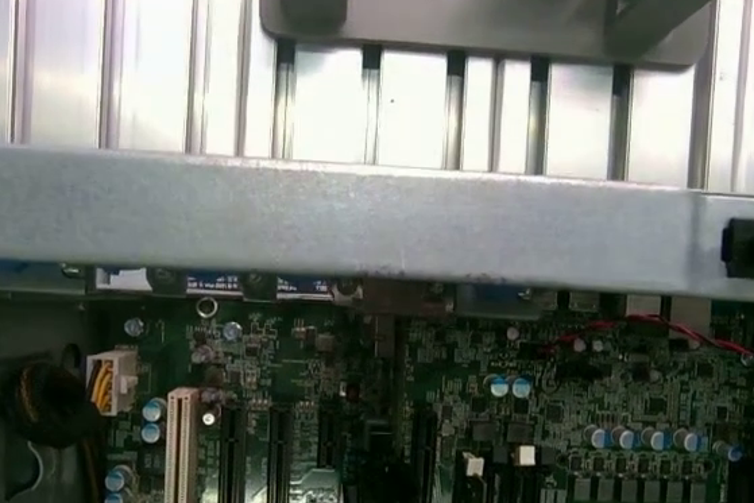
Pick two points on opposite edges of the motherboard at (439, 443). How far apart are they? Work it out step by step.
Physical size ≈ 28.2 cm
Edges: (107, 434), (749, 452)
Size in the image = √((749 − 107)² + (452 − 434)²) = 642 px
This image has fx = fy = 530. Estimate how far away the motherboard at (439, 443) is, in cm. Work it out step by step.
Depth = focal length × physical size / size in the image = 530 × 28.2 / 642 = 23.3 cm
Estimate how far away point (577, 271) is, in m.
0.079
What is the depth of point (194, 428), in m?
0.222
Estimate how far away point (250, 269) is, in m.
0.077
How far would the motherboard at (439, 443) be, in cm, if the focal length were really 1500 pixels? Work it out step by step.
Depth = focal length × physical size / size in the image = 1500 × 28.2 / 642 = 65.9 cm
